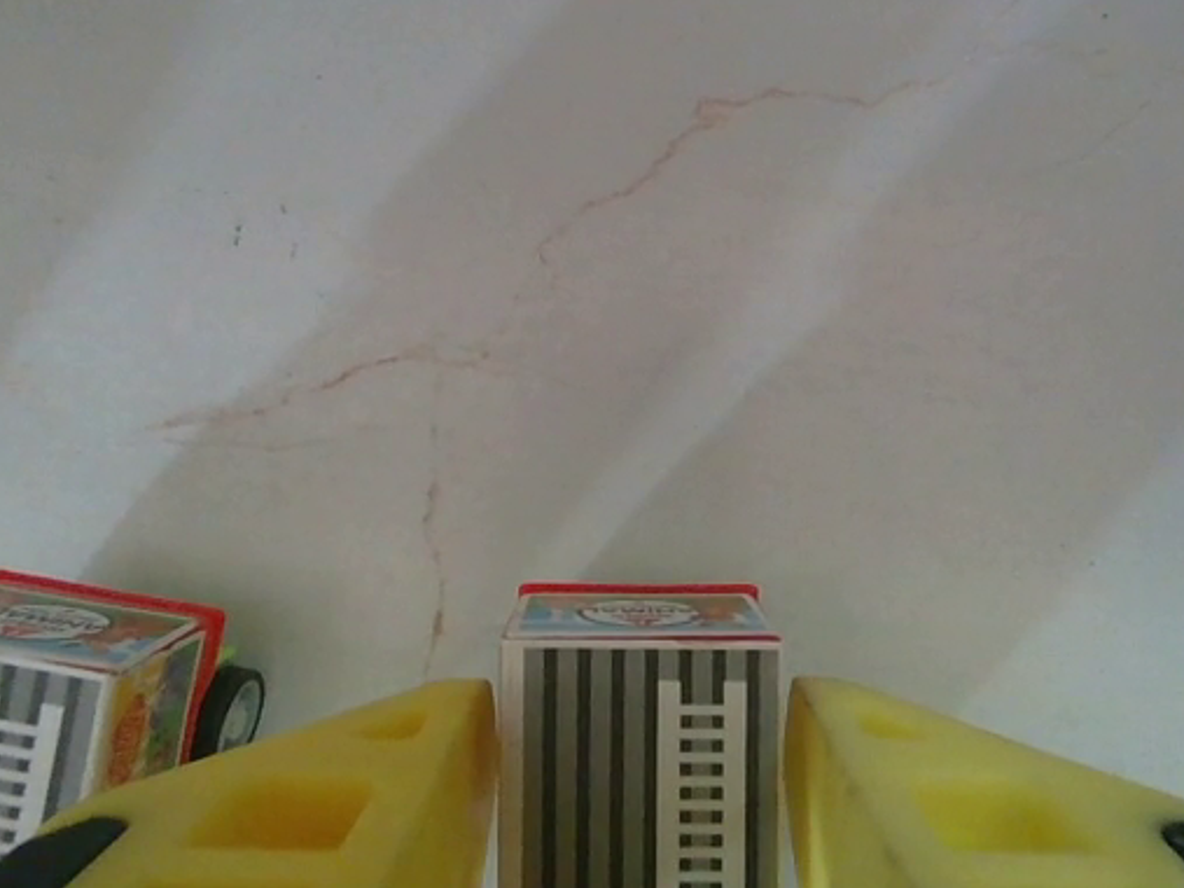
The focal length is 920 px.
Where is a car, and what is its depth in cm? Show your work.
Position in the image: (643, 772)
Opposite edges: (500, 769), (776, 769)
Span in pixels = 776 - 500 = 276 px
Physical span ≈ 2.5 cm
Distance = focal length · physical span / span in pixels = 920 · 2.5 / 276 = 8.3 cm
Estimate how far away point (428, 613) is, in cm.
11.9
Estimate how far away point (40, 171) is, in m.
0.122
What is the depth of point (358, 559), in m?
0.120
